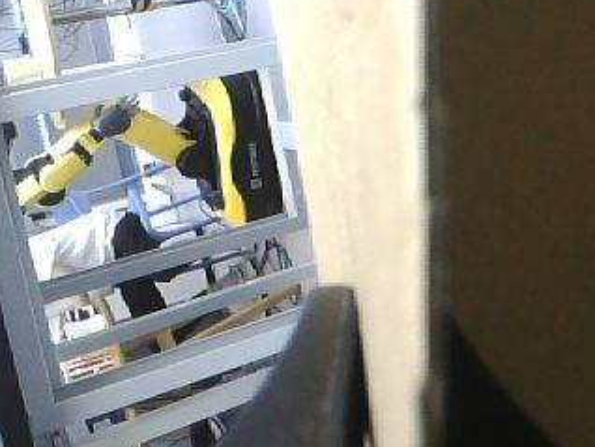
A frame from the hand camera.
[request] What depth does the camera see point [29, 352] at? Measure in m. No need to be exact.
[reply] Approx. 1.25m.
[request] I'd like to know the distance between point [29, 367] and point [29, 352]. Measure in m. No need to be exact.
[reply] Approx. 0.02m.
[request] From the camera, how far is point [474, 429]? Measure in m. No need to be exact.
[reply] Approx. 0.08m.
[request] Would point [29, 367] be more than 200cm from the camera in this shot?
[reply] No.
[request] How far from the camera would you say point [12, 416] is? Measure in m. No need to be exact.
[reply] Approx. 1.25m.
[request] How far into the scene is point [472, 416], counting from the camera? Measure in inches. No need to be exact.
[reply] Approx. 3in.
